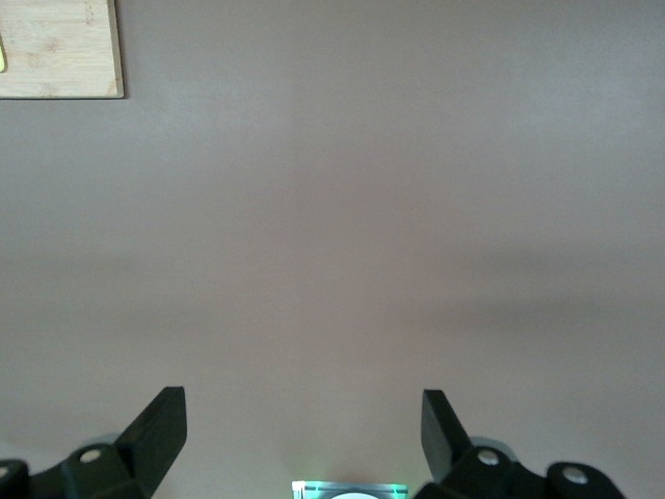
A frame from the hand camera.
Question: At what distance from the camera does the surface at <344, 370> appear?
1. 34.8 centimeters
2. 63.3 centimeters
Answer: 2

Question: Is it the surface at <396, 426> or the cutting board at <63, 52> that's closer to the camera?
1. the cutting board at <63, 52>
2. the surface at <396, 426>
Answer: 1

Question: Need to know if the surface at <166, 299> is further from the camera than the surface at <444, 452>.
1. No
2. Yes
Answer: 2

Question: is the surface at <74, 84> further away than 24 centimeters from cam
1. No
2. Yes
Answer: 2

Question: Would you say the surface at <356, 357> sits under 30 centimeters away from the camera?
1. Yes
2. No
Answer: 2

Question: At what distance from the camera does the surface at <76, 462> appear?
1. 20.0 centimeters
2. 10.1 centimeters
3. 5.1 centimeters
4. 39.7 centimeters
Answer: 2

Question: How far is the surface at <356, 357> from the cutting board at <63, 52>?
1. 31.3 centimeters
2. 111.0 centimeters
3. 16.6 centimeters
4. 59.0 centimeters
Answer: 4

